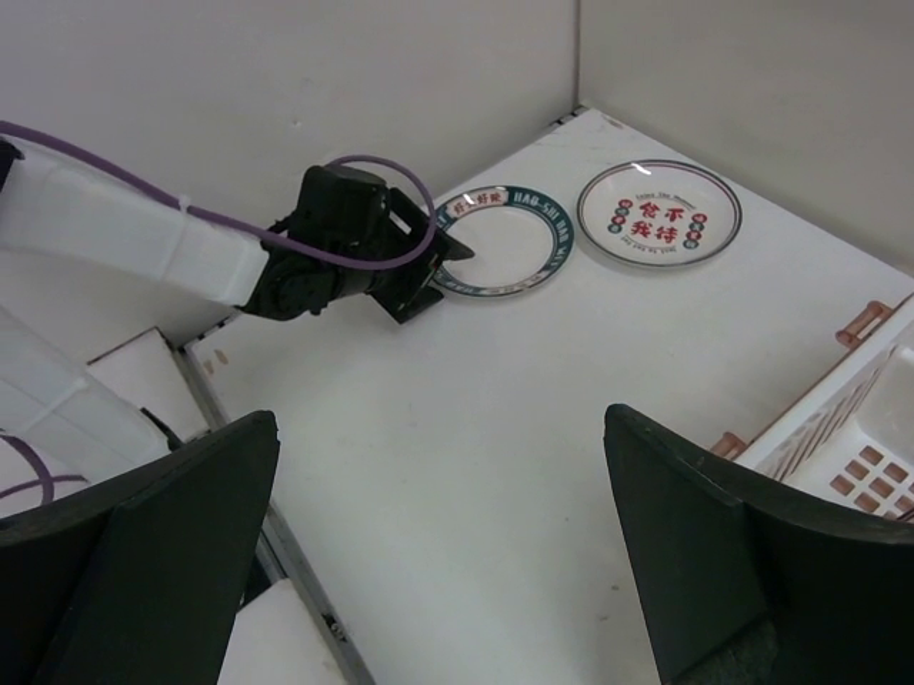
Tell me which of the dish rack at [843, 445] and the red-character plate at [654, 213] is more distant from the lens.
It would be the red-character plate.
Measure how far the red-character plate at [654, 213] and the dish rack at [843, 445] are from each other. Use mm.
Best guess: 352 millimeters.
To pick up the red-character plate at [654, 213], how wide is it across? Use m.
Around 0.197 meters, I'd say.
